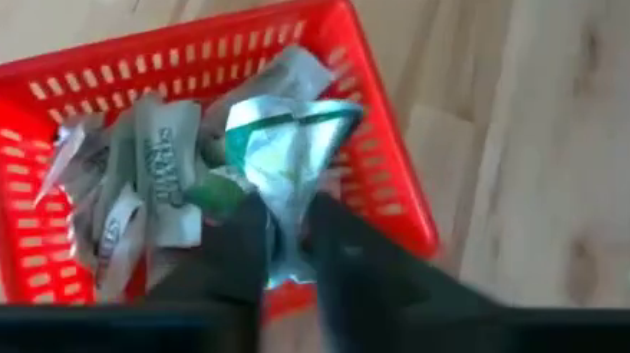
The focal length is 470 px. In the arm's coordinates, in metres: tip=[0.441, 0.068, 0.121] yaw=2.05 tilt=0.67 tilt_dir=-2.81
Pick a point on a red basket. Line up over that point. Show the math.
Red basket: at (19, 99)
Where the gripper would land: (247, 249)
Offset right in the picture ≈ -0.093 m
Offset up in the picture ≈ 0.053 m
Picture right, in the arm's axes = (cos(yaw), sin(yaw)) = (cos(2.05), sin(2.05)) = (-0.461, 0.887)
Picture up, in the arm's axes = (-sin(yaw), cos(yaw)) = (-0.887, -0.461)
Move = offset right × picture right + offset up × picture up = -0.093 × (-0.461, 0.887) + 0.053 × (-0.887, -0.461) = (-0.004, -0.107) m
New position = tip + move = (0.441, 0.068) + (-0.004, -0.107) = (0.437, -0.039) m
Distance to move = √((-0.004)² + (-0.107)²) = 0.107 m
Lined up before moving (within 0.02 m)? 0.107 ≥ 0.02, so no
